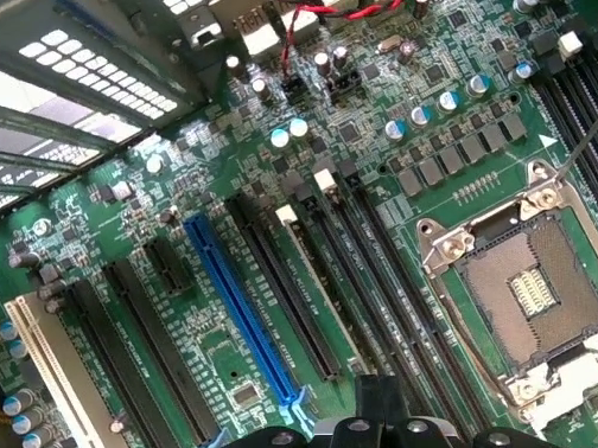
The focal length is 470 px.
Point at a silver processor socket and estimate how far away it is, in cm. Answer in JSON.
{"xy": [533, 283], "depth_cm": 20.7}
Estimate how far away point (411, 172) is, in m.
0.20
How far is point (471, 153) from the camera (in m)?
0.20
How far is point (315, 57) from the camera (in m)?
0.21
